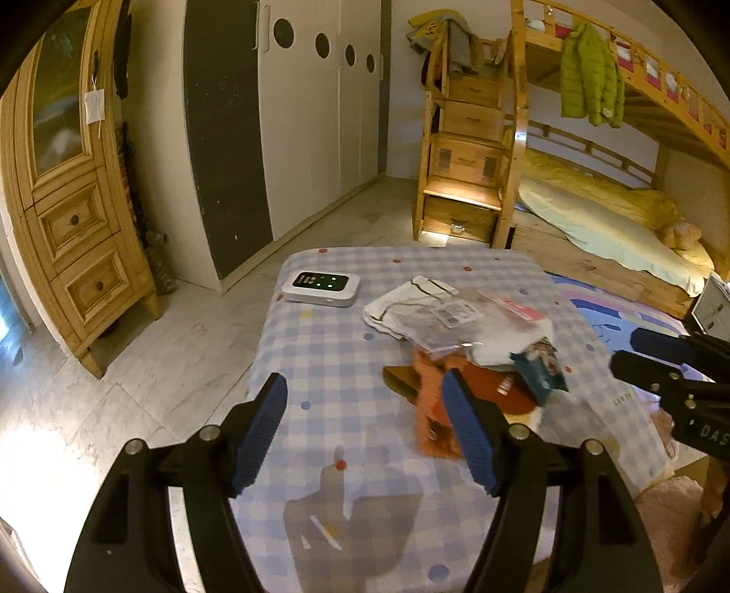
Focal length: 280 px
Is the checked worktop @ (320, 365) further away from the camera than the point at (349, 227)? Reply YES or NO.
NO.

the depth at the point at (277, 86) in inches?
35.8 inches.

Which object, the point at (366, 200) or the point at (292, 148), has more distance to the camera?
The point at (366, 200).

Depth estimate for the point at (164, 312), please. Report lengths in inches.
38.3 inches.

Pick the farther one: the point at (133, 202) or the point at (341, 161).
The point at (341, 161).

